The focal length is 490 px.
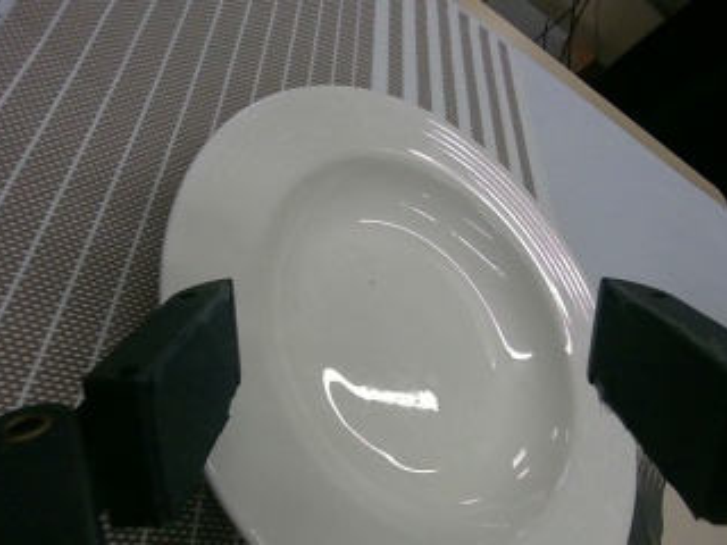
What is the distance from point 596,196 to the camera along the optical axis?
15.62 inches

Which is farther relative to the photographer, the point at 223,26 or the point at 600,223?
the point at 600,223

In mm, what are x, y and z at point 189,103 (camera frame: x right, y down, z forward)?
(-72, -70, 205)

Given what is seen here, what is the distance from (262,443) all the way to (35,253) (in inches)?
3.48

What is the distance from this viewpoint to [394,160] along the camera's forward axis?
8.64 inches

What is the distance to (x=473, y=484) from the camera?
185 mm

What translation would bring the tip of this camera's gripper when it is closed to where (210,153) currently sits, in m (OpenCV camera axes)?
(-0.061, -0.045, 0.042)

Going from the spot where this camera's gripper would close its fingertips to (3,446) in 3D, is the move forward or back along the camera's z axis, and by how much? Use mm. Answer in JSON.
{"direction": "back", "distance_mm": 58}

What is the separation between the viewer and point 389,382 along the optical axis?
0.191m

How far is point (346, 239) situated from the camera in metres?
0.207

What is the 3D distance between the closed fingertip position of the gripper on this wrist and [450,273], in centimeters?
12.8

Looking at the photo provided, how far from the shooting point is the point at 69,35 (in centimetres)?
18.7

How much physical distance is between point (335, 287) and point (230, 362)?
4.26 inches

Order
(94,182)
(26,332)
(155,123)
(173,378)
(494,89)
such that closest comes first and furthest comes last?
(173,378)
(26,332)
(94,182)
(155,123)
(494,89)

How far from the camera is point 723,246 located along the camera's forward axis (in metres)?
0.538

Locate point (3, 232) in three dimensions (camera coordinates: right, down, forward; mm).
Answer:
(-104, -12, 145)

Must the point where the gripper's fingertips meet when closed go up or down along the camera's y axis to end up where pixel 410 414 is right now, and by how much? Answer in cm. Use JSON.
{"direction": "down", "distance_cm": 4.7}

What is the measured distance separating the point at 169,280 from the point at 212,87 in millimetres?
121

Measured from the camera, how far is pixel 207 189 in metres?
0.149

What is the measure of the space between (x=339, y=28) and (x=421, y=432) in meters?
0.235

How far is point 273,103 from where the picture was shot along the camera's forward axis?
0.182m

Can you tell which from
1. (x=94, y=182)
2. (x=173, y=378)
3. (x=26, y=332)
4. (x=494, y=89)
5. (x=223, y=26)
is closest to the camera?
(x=173, y=378)

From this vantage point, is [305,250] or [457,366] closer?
[305,250]

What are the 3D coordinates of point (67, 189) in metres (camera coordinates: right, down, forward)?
(-0.095, -0.027, 0.161)

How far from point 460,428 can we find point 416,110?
5.67 inches

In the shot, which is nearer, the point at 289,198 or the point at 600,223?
the point at 289,198

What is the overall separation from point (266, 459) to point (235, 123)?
0.352 ft
